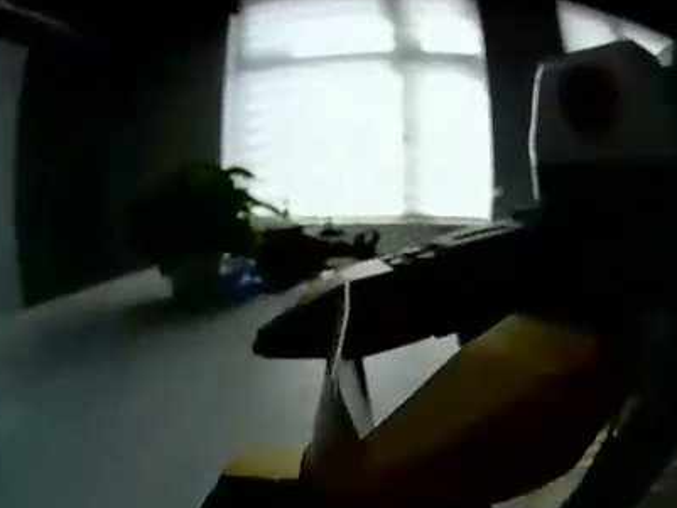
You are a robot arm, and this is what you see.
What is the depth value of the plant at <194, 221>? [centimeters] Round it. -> 79 centimeters
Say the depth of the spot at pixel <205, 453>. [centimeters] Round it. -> 27 centimeters
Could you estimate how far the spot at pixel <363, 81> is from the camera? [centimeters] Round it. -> 204 centimeters
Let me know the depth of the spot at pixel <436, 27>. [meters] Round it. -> 1.93 meters
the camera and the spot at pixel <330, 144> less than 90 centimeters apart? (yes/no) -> No
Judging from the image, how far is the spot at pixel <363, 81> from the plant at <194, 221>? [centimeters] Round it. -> 167 centimeters
